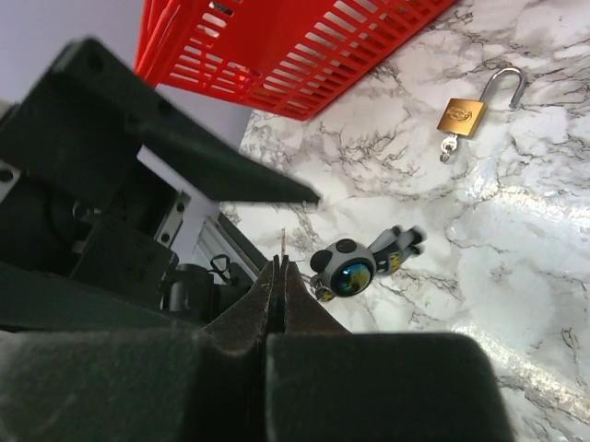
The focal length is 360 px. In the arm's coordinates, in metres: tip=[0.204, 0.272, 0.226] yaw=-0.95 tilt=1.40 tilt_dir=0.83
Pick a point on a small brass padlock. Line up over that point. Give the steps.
Small brass padlock: pixel (464, 114)
Where the gripper would land: (514, 319)
Gap right in the image ≈ 0.010 m, ignoring height (the point only appears left of the landing spot because of the viewpoint)
Gap up in the image ≈ 0.177 m
Image right, in the arm's axes = (cos(yaw), sin(yaw)) = (cos(-0.95), sin(-0.95)) = (0.582, -0.813)
Image up, in the arm's axes = (-sin(yaw), cos(yaw)) = (0.813, 0.582)
Move = gap right · image right + gap up · image up = 0.010 · (0.582, -0.813) + 0.177 · (0.813, 0.582) = (0.150, 0.095) m
Goal = tip + move = (0.204, 0.272) + (0.150, 0.095) = (0.354, 0.367) m
Length of the move = √(0.150² + 0.095²) = 0.178 m
Lined up already (within 0.02 m)? 0.178 ≥ 0.02, so no
